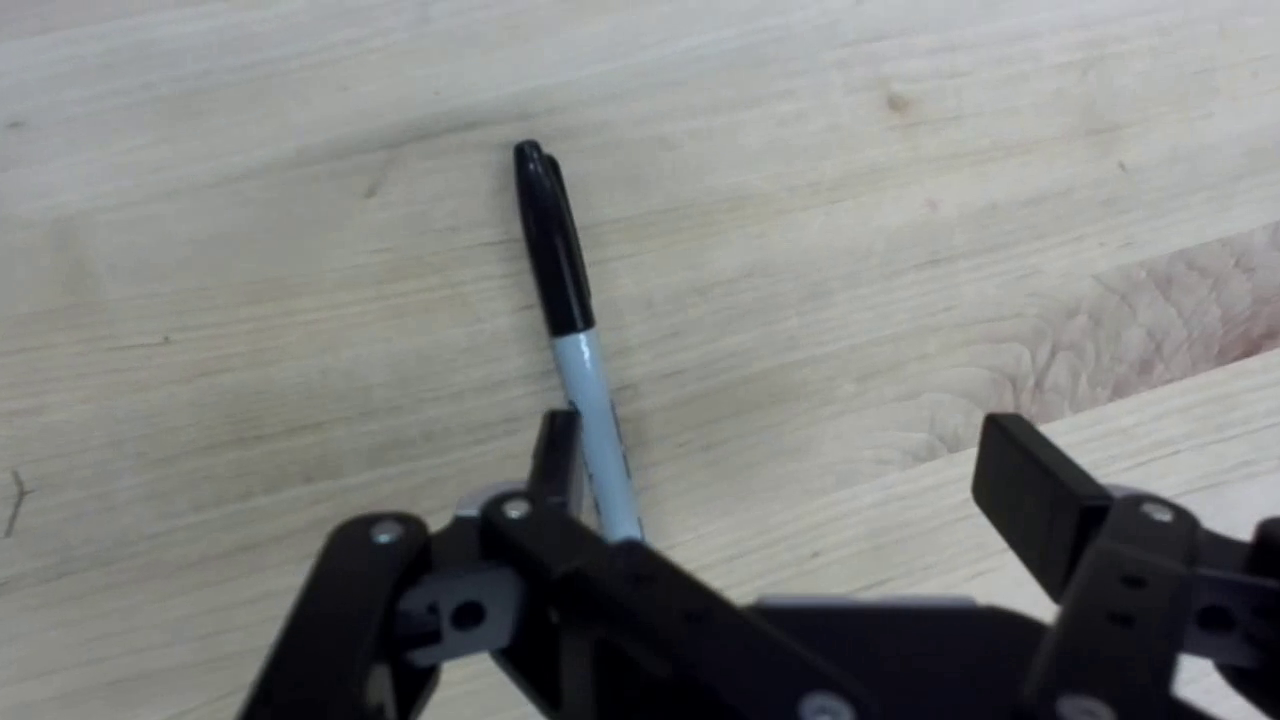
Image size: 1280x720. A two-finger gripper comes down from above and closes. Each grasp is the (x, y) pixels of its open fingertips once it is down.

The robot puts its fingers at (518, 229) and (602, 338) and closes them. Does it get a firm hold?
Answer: No

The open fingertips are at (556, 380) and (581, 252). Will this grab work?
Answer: No

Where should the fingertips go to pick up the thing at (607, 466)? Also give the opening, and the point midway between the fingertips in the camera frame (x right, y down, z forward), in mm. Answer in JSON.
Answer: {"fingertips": [[504, 331], [632, 302]], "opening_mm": 36, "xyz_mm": [-21, -12, 201]}

